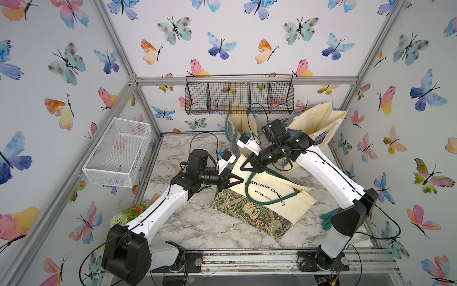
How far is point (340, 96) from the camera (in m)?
1.017
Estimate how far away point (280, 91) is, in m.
0.979
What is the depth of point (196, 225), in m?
0.856
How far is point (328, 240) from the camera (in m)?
0.614
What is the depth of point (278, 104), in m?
1.134
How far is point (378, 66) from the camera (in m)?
0.856
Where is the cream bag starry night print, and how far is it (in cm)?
(322, 118), 107.2 cm
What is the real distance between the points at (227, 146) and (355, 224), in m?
0.838
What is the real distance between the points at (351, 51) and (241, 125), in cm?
68.2
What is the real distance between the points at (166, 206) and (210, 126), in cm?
82.6
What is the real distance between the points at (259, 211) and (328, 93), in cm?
78.9
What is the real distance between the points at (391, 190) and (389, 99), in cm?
39.4
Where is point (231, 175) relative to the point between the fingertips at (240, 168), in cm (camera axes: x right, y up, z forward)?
-3.5, -2.4, -3.4
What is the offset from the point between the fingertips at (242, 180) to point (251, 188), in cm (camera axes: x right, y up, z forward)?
3.5, -3.7, 1.9
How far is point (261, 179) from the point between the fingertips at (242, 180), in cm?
7.5
